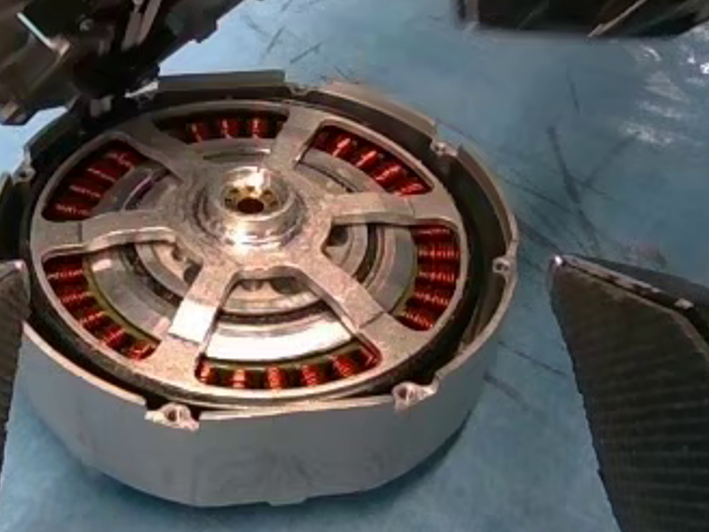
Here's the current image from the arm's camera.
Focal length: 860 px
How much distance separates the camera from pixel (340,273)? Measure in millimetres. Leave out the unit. 134
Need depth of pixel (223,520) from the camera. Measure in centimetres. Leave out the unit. 13
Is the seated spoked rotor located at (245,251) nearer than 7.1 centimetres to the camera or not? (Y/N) N.
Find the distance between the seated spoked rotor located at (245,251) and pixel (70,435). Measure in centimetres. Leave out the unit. 4
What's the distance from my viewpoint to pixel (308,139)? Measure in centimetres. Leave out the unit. 16
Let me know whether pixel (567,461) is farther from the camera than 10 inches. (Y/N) N.
